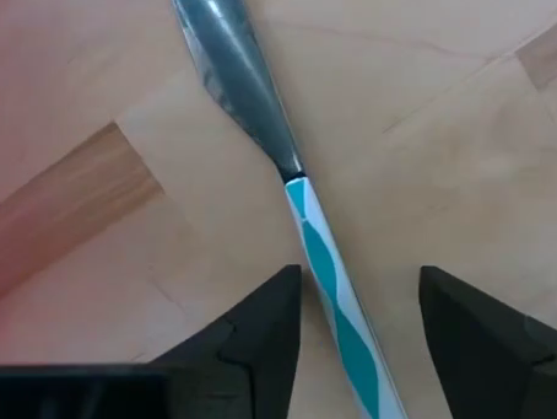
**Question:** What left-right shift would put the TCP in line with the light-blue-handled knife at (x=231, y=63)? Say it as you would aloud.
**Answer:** Left three centimetres

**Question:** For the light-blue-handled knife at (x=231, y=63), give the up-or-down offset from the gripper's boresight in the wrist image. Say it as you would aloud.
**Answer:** Up six centimetres

